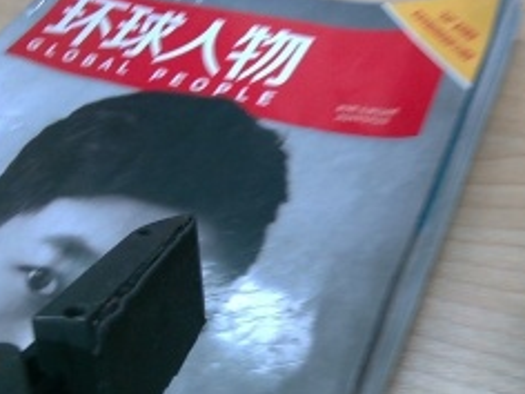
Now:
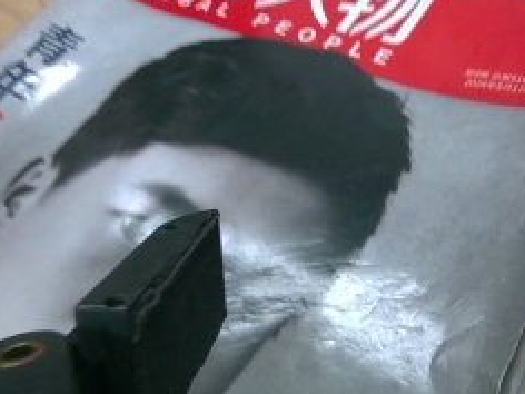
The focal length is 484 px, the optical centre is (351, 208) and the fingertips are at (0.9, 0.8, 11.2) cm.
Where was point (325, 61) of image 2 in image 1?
[215, 107]
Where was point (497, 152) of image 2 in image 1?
[361, 179]
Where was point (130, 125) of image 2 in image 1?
[35, 184]
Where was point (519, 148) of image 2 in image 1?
[379, 174]
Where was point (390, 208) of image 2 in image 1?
[269, 237]
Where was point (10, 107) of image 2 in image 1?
out of view
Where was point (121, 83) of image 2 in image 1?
[27, 144]
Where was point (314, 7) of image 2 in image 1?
[206, 58]
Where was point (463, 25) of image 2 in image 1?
[336, 65]
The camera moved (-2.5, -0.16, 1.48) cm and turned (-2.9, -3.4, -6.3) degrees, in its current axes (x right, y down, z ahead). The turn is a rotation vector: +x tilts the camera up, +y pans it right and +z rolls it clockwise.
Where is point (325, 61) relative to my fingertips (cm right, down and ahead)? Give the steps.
In image 1: (215, 107)
Lens distortion: small
With the camera's turn undone = (215, 107) rotated by (2.9, 3.4, 6.3) degrees = (257, 70)
Disparity in x = 257 - 325 = -68 px
Pixels from centre = 257 - 351 = -94 px
Depth = (focal length · move right - pixels from centre · move ahead) / disparity = (484 · (-2.5) - (-94) · 1.48) / (-68) = (-1210 - (-139.12)) / (-68) = -1070.88 / (-68) = 15.7 cm
Right of the camera = (x - centre x) · depth / focal length = (325 - 351) · 15.7 / 484 = -0.8 cm
Down from the camera = (y - centre y) · depth / focal length = (61 - 208) · 15.7 / 484 = -4.8 cm
Offset = (right, down, depth) - fingertips = (-0.8, -4.8, 15.7) - (0.9, 0.8, 11.2) = (-1.7, -5.6, 4.5) cm
Would closing now pinch that exact spot? no
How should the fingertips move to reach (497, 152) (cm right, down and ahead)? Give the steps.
In image 1: (361, 179)
Lens distortion: small
With the camera's turn undone = (361, 179) rotated by (2.9, 3.4, 6.3) degrees = (394, 157)
Disparity in x = 394 - 497 = -103 px
Pixels from centre = 394 - 351 = 43 px
Depth = (focal length · move right - pixels from centre · move ahead) / disparity = (484 · (-2.5) - 43 · 1.48) / (-103) = (-1210 - 63.64) / (-103) = -1273.64 / (-103) = 12.4 cm
Right of the camera = (x - centre x) · depth / focal length = (497 - 351) · 12.4 / 484 = 3.7 cm
Down from the camera = (y - centre y) · depth / focal length = (152 - 208) · 12.4 / 484 = -1.4 cm
Offset = (right, down, depth) - fingertips = (3.7, -1.4, 12.4) - (0.9, 0.8, 11.2) = (2.8, -2.2, 1.2) cm
Would closing now pinch that exact spot? no
